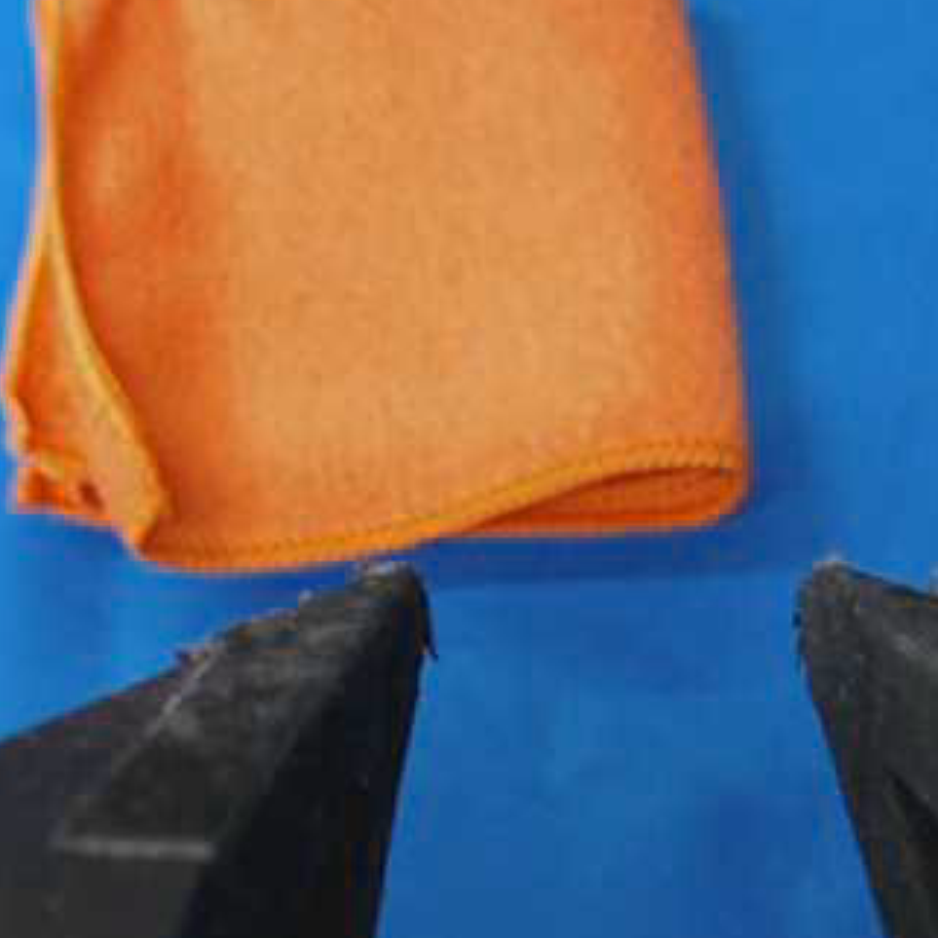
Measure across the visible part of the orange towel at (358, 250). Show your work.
Physical size ≈ 14.4 cm
Edges: (18, 288), (721, 211)
Size in the image = √((721 - 18)² + (288 - 211)²) = 707 px
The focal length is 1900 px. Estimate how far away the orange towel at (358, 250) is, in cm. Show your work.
Distance = focal length × physical size / size in the image = 1900 × 14.4 / 707 = 38.7 cm
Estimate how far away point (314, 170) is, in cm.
40.4
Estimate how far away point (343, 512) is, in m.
0.362
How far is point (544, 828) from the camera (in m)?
0.327
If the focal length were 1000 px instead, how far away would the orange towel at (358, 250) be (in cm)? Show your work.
Distance = focal length × physical size / size in the image = 1000 × 14.4 / 707 = 20.4 cm
